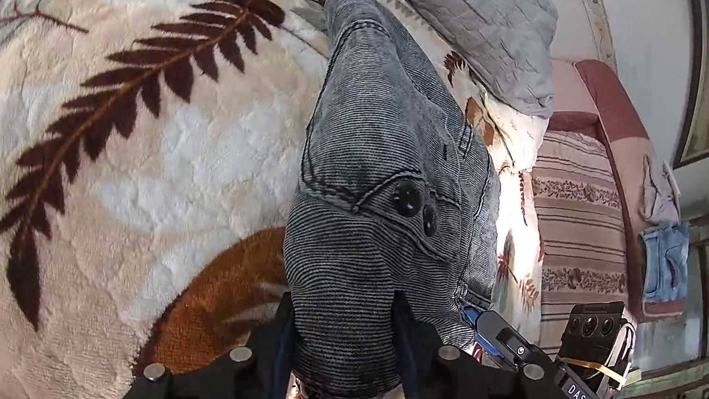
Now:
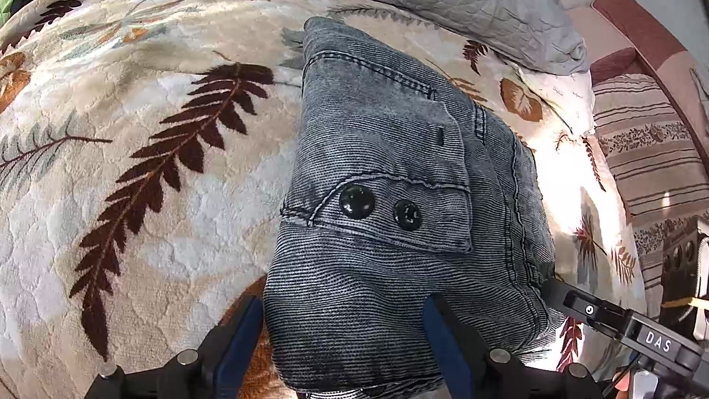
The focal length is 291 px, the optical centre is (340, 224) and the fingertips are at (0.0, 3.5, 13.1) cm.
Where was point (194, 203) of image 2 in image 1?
[172, 137]
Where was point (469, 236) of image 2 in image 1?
[459, 250]
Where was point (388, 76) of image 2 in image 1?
[408, 69]
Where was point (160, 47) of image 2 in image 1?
out of view
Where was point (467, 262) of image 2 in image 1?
[447, 272]
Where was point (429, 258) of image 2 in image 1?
[430, 264]
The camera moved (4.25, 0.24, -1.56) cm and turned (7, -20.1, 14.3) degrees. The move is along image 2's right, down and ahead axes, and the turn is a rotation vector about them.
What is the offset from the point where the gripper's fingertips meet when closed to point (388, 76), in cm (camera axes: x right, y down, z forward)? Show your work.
In image 1: (408, 69)
Lens distortion: large, but it has little effect on this depth
Corrected for the turn = (408, 69) rotated by (-7, 20.1, -14.3) degrees = (479, 70)
Parallax in x = 479 - 388 = 91 px
Pixels from centre = 479 - 340 = 139 px
Depth = (focal length × move right - pixels from centre × move ahead) / parallax = (291 × 4.25 - 139 × (-1.56)) / 91 = (1236.75 - (-216.84)) / 91 = 1453.59 / 91 = 16.0 cm
Right of the camera ≈ 3.0 cm
Down from the camera ≈ -9.1 cm
Offset = (right, down, depth) - fingertips = (3.0, -9.1, 16.0) - (0.0, 3.5, 13.1) = (3.0, -12.6, 2.9) cm
Between the fingers? no
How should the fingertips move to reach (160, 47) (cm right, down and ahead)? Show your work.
In image 1: out of view, so can't triangulate
Estimated depth ≈ 17.7 cm
Right of the camera ≈ -15.2 cm
Down from the camera ≈ -15.0 cm
Offset = (right, down, depth) - fingertips = (-15.2, -15.0, 17.7) - (0.0, 3.5, 13.1) = (-15.2, -18.5, 4.6) cm
Between the fingers? no
